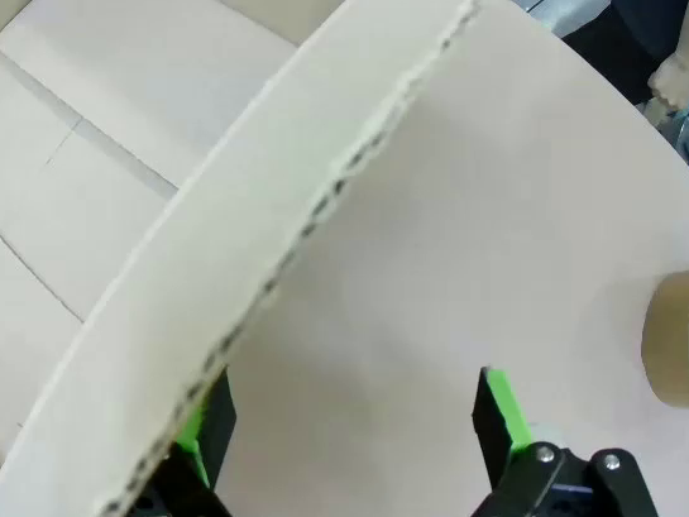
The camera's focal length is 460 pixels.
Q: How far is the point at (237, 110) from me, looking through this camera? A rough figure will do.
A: Approximately 26 cm.
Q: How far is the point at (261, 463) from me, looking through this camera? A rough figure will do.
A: Approximately 24 cm.
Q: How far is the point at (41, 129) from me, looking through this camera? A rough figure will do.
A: Approximately 24 cm.
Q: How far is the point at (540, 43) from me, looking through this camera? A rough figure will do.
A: Approximately 31 cm.
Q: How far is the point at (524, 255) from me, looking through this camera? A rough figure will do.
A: Approximately 28 cm.
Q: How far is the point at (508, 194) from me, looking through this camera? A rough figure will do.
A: Approximately 28 cm.
